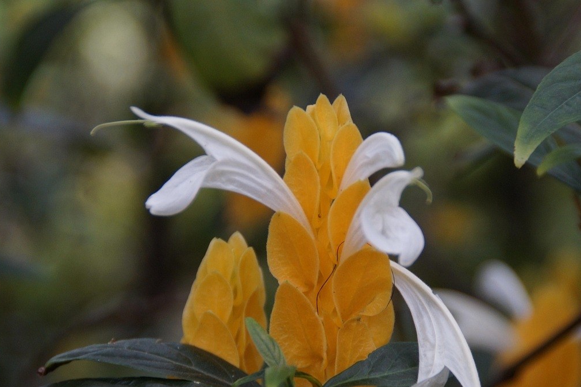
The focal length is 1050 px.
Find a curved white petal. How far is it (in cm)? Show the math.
Pixel: (233, 169)
Endpoints: (133, 107), (310, 224)
Apparent span = sqrt((310 - 133)**2 + (224 - 107)**2) = 212 px
Actual span ~ 5.1 cm
Distance from the camera = focal length * actual span / apparent span = 1050 * 5.1 / 212 = 25.3 cm
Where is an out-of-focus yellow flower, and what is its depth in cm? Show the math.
Pixel: (226, 303)
Endpoints: (224, 359), (235, 233)
Apparent span = sqrt((235 - 224)**2 + (359 - 233)**2) = 126 px
Actual span ~ 3.3 cm
Distance from the camera = focal length * actual span / apparent span = 1050 * 3.3 / 126 = 27.5 cm
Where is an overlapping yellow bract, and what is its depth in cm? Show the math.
Pixel: (311, 262)
Endpoints: (318, 99), (333, 374)
Apparent span = sqrt((333 - 318)**2 + (374 - 99)**2) = 275 px
Actual span ~ 6.6 cm
Distance from the camera = focal length * actual span / apparent span = 1050 * 6.6 / 275 = 25.2 cm
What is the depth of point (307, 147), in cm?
25.7
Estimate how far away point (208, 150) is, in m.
0.25
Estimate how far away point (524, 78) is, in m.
0.34
